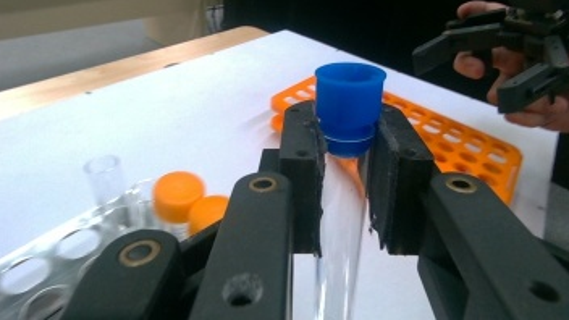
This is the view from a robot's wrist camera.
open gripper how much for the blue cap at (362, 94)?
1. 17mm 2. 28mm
1. 17mm
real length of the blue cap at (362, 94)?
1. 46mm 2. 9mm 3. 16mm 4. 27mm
4. 27mm
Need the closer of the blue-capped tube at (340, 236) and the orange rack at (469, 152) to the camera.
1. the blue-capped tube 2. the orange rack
1. the blue-capped tube
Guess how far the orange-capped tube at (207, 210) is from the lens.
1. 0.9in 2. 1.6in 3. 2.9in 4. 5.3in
4. 5.3in
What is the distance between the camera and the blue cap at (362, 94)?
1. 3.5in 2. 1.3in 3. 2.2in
1. 3.5in
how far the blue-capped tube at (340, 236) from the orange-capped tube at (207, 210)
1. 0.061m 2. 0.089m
1. 0.061m
